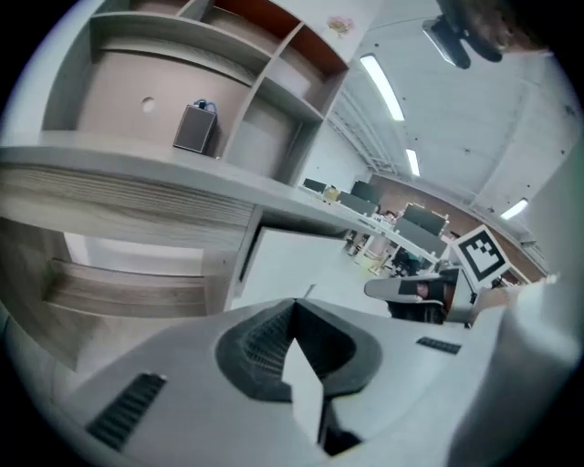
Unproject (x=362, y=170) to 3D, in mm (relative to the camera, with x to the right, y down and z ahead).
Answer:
(2452, -2203, 4324)

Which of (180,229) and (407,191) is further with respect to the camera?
(407,191)

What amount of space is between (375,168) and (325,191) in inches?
115.95

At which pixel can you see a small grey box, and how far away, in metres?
(193, 128), 0.251 metres

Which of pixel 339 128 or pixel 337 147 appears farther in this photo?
pixel 337 147

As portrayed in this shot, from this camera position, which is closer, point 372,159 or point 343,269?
point 343,269

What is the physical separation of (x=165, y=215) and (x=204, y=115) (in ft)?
1.110

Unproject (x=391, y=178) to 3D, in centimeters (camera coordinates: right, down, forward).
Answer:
(330.5, -181.8, 387.3)

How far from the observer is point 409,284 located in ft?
0.434

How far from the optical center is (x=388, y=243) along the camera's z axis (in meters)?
1.964

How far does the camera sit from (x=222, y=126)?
31.9 cm

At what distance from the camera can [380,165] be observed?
4.011 metres

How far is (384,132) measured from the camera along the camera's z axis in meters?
2.411

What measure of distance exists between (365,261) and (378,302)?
88.0 cm

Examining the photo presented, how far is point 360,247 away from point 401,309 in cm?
249.4

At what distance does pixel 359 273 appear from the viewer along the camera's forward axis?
6.118ft

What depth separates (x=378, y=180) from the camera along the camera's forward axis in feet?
13.888

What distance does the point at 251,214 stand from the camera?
13.9 centimetres
